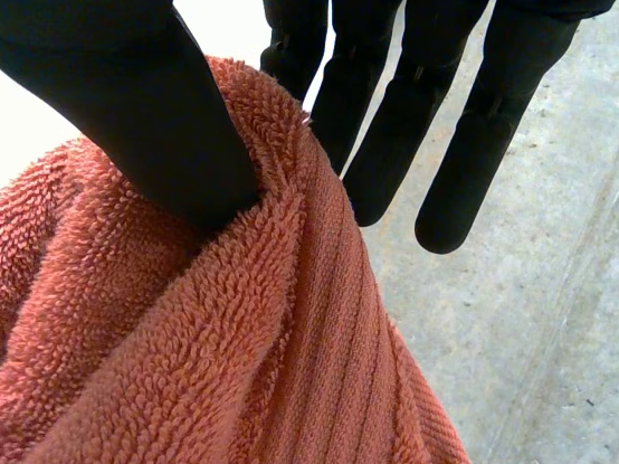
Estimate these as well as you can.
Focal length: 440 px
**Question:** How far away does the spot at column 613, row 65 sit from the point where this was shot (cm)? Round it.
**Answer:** 73 cm.

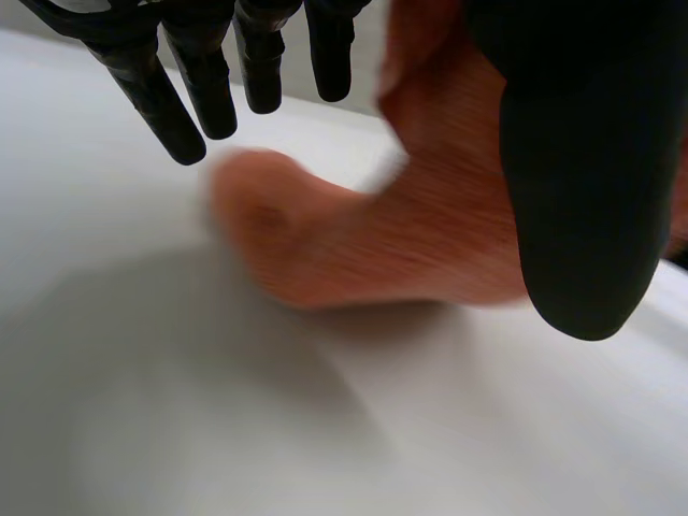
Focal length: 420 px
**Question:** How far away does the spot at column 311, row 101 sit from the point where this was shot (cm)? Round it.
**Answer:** 76 cm.

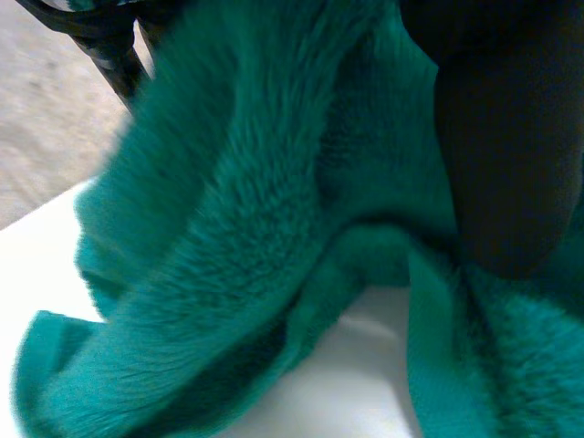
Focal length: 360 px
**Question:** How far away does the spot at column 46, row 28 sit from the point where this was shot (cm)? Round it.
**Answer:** 52 cm.

